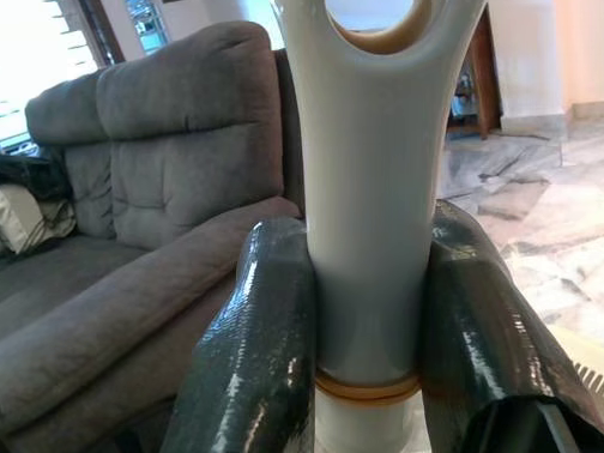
Please verify whether the lens is less than 3 cm from the cream broom handle at (x=374, y=106). (yes/no)
=> No
Does the camera see point (x=368, y=318) at a greater distance than point (x=37, y=381)? (yes/no)
=> No
what depth is point (x=55, y=355) at
=> 78.4 cm
From the camera, how far is point (x=451, y=270)?
=> 7.6 cm
